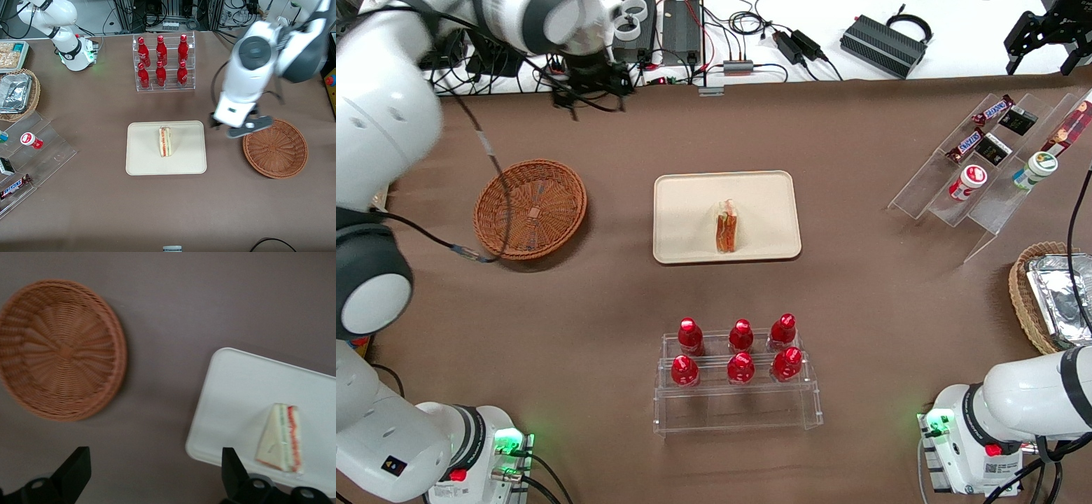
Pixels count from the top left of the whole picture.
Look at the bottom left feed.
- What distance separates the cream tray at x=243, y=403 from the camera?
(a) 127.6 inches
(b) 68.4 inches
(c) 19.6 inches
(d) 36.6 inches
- (c)
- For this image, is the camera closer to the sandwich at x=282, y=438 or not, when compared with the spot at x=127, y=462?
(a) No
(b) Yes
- (b)
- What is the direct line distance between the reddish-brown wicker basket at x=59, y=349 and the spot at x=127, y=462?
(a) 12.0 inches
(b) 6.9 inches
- (a)
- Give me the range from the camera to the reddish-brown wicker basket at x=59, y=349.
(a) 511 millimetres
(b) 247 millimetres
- (a)
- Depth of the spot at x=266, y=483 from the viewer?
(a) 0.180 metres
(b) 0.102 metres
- (b)
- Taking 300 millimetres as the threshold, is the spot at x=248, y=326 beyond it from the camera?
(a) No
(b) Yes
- (b)
